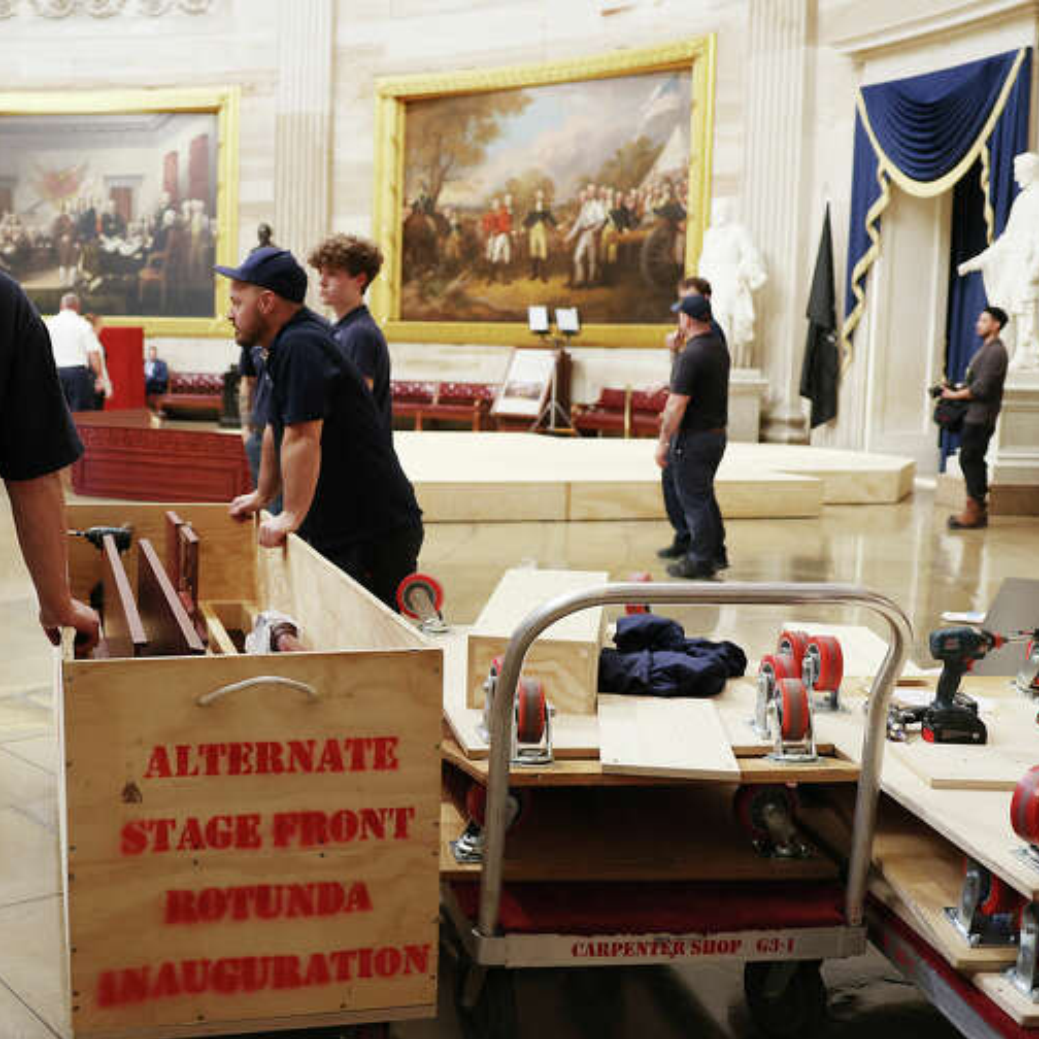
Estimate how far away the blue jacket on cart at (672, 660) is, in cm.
375.2
